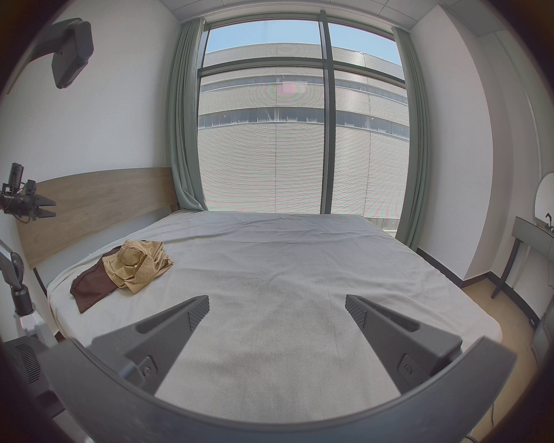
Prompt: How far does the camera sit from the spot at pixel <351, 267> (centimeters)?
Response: ~58.6 cm

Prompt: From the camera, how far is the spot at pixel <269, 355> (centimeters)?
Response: ~26.4 cm

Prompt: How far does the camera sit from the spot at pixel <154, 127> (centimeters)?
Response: ~106.2 cm

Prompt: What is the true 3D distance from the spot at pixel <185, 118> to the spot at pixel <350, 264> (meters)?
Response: ~1.810 m

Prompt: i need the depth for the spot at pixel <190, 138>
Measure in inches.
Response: ~48.5 in

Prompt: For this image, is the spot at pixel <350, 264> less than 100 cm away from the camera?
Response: Yes

